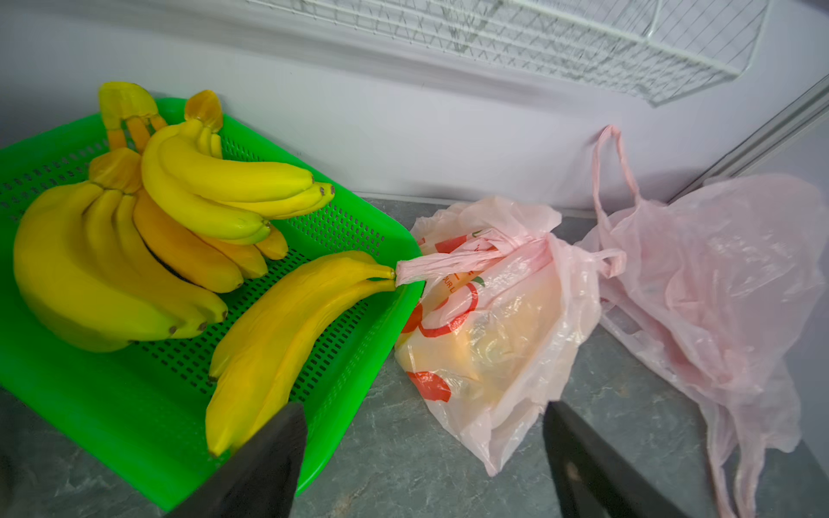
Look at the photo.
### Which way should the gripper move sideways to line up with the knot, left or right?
Right

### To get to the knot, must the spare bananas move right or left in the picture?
Right

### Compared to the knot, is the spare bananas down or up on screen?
Down

